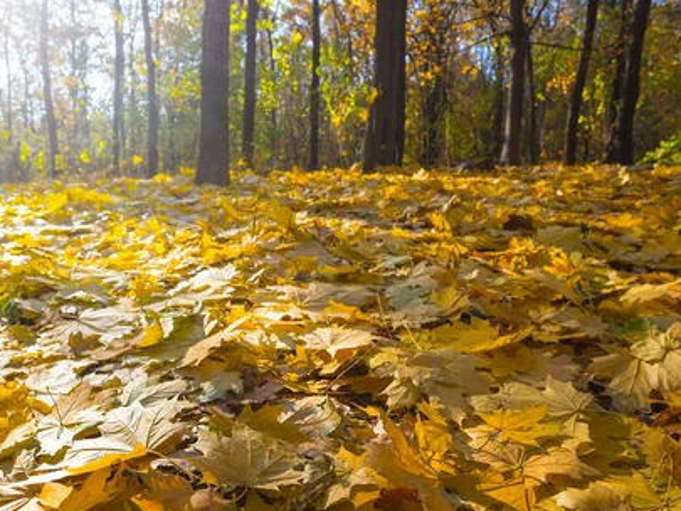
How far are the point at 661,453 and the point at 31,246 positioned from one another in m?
2.75

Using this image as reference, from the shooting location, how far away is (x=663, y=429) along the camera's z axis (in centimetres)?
91

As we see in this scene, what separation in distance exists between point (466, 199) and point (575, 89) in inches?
321

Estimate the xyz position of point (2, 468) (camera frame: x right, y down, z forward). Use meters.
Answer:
(-0.57, 0.36, 0.82)

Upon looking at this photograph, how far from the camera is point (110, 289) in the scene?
174 centimetres

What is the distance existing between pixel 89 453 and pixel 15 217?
3.52 m

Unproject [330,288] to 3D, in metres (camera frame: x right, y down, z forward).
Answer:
(-0.03, 0.09, 1.46)

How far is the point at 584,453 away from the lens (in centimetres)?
82

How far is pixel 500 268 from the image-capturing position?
1730 millimetres

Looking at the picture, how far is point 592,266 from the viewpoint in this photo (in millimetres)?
1757

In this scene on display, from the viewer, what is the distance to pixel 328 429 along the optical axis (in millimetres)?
880

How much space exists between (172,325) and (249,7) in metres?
9.70

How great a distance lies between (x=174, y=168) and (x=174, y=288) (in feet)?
53.4

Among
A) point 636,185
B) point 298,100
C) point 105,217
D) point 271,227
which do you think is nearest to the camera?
point 271,227

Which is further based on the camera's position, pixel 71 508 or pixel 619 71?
pixel 619 71

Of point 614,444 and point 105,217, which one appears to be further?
point 105,217

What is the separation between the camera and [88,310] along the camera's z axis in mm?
1542

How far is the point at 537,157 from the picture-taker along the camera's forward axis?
20.6 metres

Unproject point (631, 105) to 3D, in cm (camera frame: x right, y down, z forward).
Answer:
(445, -232, 810)

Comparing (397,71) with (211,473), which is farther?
(397,71)

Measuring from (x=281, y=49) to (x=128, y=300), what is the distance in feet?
28.4

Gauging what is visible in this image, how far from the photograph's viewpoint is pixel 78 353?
4.27ft

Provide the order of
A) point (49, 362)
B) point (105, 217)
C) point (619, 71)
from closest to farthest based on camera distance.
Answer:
1. point (49, 362)
2. point (105, 217)
3. point (619, 71)
